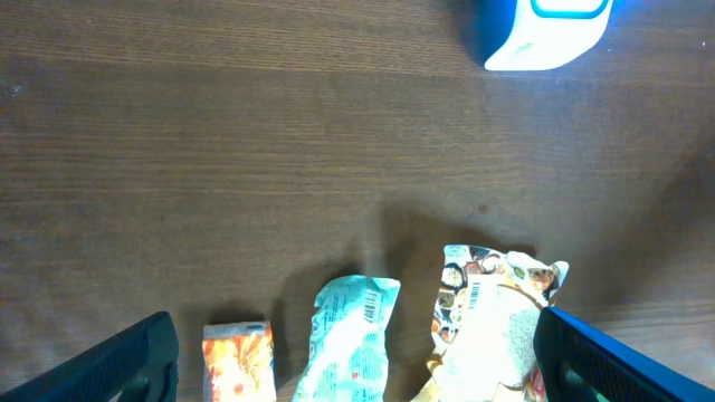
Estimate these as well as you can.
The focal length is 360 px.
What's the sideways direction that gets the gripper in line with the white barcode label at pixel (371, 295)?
right
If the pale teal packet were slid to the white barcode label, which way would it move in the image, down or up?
up
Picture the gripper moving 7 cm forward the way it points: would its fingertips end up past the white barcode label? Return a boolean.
false
